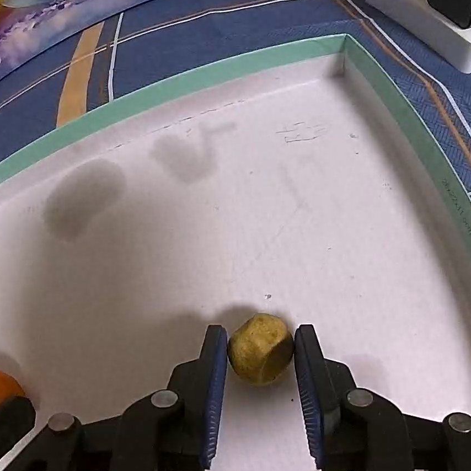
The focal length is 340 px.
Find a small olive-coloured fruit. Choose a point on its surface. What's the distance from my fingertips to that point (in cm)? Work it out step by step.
Where the fingertips would meet: at (259, 341), depth ~ 12.9 cm
Small olive-coloured fruit: at (262, 346), depth ~ 11.4 cm
Ahead = object depth - fingertip depth = 11.4 - 12.9 = -1.5 cm
Right of the fingertips ~ 0.1 cm
Down from the fingertips ~ -0.2 cm
Total distance = sqrt(ahead**2 + right**2 + down**2) = sqrt((-1.5)**2 + 0.1**2 + (-0.2)**2) = 1.5 cm
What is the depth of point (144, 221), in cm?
16.5
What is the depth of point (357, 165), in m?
0.159
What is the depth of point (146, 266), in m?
0.156
